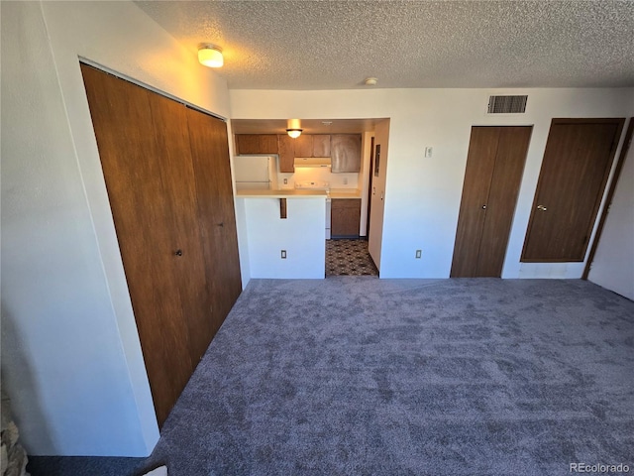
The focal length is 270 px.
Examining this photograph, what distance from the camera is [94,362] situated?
4.09ft

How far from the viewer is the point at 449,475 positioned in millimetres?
1340

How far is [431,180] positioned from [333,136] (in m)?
2.45

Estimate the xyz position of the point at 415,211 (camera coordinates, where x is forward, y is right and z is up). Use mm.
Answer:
(3297, 1226, 327)

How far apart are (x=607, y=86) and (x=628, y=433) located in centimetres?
328

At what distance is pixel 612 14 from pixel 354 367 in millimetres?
2581

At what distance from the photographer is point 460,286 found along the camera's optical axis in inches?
131

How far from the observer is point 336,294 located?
3.18 m

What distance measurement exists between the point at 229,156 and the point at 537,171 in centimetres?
356

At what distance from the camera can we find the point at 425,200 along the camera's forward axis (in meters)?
3.25

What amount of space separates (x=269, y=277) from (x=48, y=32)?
298 centimetres

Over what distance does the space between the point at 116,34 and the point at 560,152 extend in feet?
13.8

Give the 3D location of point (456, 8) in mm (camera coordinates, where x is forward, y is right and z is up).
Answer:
(1328, 697, 1149)

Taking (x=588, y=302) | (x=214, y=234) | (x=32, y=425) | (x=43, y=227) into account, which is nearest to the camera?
(x=43, y=227)

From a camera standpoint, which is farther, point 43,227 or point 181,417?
point 181,417

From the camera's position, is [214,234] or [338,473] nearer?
[338,473]

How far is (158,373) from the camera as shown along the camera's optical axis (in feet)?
5.06

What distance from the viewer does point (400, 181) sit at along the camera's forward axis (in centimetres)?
318

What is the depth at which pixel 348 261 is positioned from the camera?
4.27m

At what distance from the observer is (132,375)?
1312mm

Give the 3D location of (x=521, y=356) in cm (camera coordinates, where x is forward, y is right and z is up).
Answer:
(214, 165, -96)

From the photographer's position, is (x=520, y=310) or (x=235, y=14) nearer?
(x=235, y=14)

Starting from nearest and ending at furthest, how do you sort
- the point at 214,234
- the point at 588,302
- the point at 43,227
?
the point at 43,227 < the point at 214,234 < the point at 588,302
